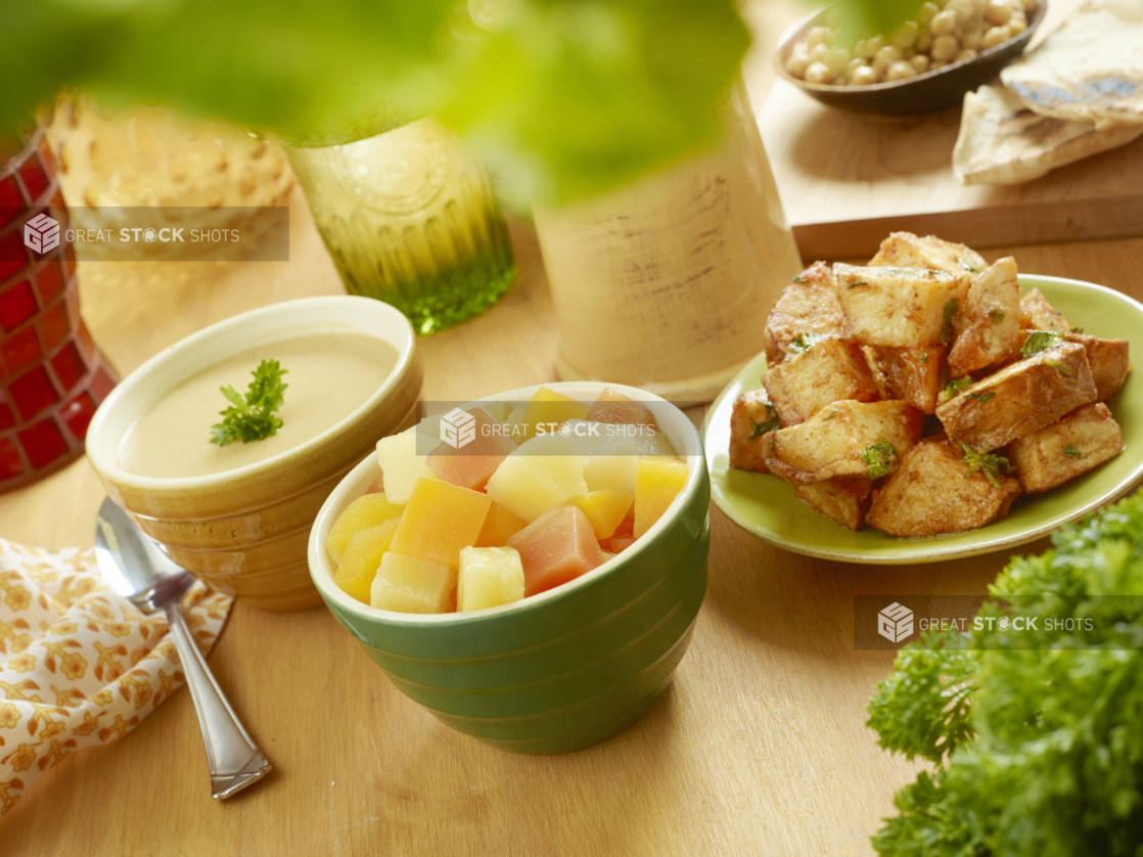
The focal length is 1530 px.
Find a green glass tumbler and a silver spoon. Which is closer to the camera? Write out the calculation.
Green glass tumbler: pixel (409, 222), depth ≈ 70.8 cm
Silver spoon: pixel (166, 593), depth ≈ 56.7 cm
Depths: 56.7 < 70.8
Answer: silver spoon
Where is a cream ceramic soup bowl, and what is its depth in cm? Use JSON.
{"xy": [265, 492], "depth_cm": 51.4}
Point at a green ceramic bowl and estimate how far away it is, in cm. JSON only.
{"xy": [550, 632], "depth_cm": 43.4}
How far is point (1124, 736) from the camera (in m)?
0.346
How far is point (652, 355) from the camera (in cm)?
60.5
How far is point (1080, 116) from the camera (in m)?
0.622
